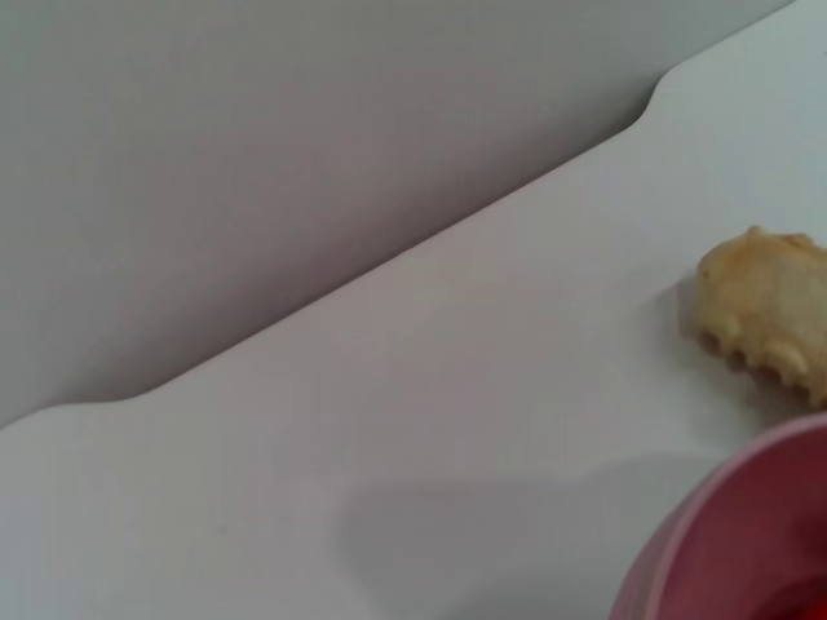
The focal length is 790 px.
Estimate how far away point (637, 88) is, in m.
0.492
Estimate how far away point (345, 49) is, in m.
0.348
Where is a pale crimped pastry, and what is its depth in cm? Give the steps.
Location: (770, 310)
Opposite edges: (755, 226), (755, 371)
Size in pixels = 371 − 226 = 145 px
Physical size ≈ 6.7 cm
Depth = focal length × physical size / size in pixels = 790 × 6.7 / 145 = 36.5 cm
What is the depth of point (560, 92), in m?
0.453
